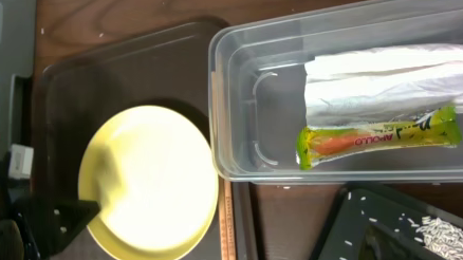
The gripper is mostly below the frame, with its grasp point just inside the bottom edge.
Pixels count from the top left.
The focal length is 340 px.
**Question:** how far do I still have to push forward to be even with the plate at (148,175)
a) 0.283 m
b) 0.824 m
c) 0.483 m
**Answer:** a) 0.283 m

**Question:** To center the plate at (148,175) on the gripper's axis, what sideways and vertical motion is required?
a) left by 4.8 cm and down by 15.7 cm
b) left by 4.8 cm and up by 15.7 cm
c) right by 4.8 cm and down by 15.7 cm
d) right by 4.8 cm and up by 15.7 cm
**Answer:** a) left by 4.8 cm and down by 15.7 cm

